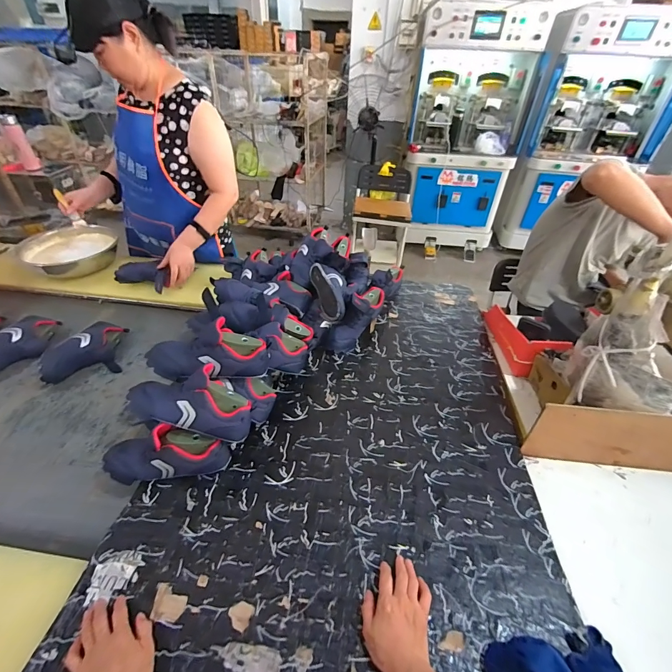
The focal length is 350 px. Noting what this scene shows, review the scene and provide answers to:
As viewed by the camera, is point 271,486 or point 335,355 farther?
point 335,355

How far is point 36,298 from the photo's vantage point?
1.301 m

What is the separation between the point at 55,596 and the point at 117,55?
1.356 m

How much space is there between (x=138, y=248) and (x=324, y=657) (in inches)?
61.29

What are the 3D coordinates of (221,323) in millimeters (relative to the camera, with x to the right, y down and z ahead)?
(-240, -25, 734)

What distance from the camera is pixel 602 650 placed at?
0.511 metres

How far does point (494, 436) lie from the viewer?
0.807m

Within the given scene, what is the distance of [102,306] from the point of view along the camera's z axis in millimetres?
1277

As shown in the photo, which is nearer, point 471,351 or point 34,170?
point 471,351

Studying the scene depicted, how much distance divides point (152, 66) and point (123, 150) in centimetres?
27.0

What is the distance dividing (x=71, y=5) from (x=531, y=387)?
1601mm

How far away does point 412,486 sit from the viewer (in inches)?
27.87

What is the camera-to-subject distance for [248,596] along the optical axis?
1.836ft

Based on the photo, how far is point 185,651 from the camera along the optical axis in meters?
0.510

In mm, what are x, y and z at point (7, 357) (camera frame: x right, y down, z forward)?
(-960, 63, 1024)

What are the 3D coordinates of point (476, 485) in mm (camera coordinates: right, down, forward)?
(286, 305, 714)

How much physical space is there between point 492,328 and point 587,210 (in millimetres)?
628

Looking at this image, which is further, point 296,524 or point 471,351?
point 471,351

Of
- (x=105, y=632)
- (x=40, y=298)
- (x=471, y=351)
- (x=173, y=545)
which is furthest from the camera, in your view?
(x=40, y=298)

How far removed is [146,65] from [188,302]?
754mm

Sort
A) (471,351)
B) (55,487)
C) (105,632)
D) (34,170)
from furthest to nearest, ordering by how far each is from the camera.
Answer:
1. (34,170)
2. (471,351)
3. (55,487)
4. (105,632)

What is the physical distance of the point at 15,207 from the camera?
5.865 feet

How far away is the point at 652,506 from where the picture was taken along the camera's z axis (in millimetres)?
726
